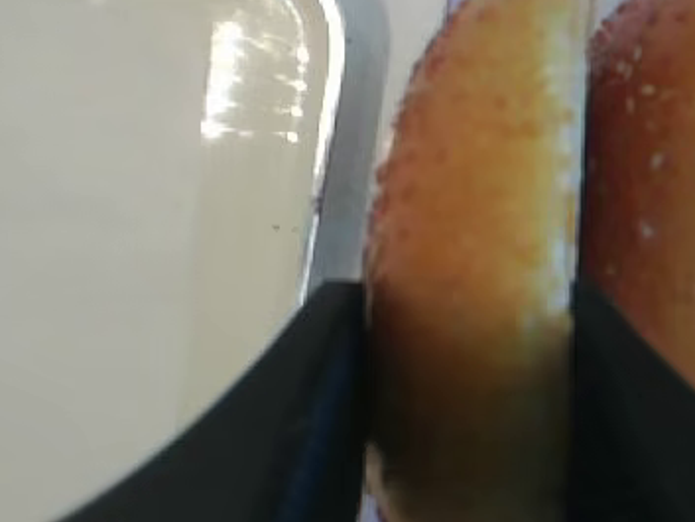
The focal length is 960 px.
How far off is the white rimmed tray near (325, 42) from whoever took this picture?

22.5 centimeters.

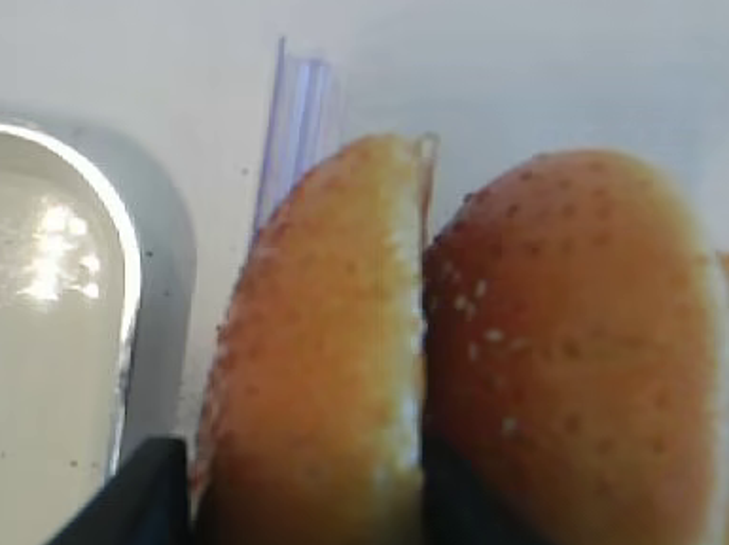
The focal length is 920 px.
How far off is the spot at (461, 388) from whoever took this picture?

12.5 centimeters.

